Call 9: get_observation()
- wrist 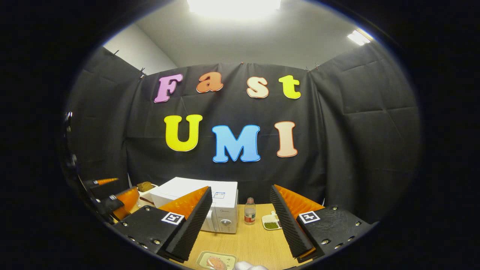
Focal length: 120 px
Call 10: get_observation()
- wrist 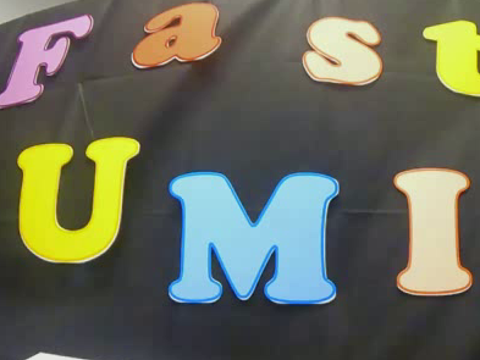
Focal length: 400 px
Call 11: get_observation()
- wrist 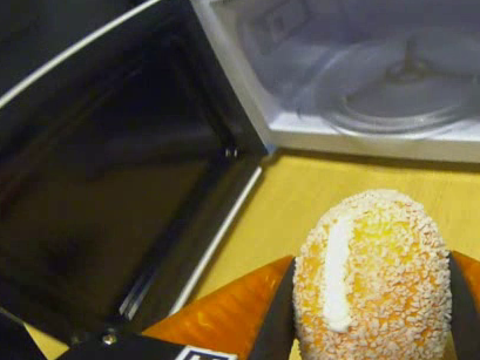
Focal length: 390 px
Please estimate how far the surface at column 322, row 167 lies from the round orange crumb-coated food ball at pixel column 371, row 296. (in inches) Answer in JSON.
{"result_in": 11.3}

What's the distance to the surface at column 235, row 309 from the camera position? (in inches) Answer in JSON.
{"result_in": 4.6}

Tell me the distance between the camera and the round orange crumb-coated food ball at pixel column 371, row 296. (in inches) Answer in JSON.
{"result_in": 4.3}

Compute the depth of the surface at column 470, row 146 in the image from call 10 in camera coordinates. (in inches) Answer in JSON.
{"result_in": 29.5}

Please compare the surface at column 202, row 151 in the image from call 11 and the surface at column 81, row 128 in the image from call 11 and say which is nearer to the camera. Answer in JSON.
{"result": "surface at column 81, row 128 in the image from call 11"}

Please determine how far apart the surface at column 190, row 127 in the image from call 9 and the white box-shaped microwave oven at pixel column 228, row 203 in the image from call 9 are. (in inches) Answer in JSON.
{"result_in": 25.9}

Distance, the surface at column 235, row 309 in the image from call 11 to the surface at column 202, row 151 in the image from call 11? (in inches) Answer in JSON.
{"result_in": 10.3}

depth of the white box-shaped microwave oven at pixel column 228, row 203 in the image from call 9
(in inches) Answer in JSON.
{"result_in": 15.8}

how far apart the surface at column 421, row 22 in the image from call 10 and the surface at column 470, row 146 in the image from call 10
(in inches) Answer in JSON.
{"result_in": 16.5}

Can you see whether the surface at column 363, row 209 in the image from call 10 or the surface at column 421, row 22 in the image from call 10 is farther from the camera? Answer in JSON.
{"result": "surface at column 421, row 22 in the image from call 10"}

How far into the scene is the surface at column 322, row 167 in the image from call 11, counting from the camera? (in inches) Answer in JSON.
{"result_in": 15.1}

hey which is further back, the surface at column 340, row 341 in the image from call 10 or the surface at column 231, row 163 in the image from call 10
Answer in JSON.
{"result": "surface at column 231, row 163 in the image from call 10"}

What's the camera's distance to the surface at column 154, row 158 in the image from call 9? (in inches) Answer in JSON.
{"result_in": 31.1}

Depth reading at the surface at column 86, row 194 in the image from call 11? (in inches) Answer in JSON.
{"result_in": 10.7}

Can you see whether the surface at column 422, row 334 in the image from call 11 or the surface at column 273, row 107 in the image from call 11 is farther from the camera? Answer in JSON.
{"result": "surface at column 273, row 107 in the image from call 11"}

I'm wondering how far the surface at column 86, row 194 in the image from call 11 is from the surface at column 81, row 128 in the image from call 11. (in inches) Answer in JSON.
{"result_in": 2.1}

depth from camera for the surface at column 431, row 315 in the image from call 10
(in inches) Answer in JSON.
{"result_in": 25.9}

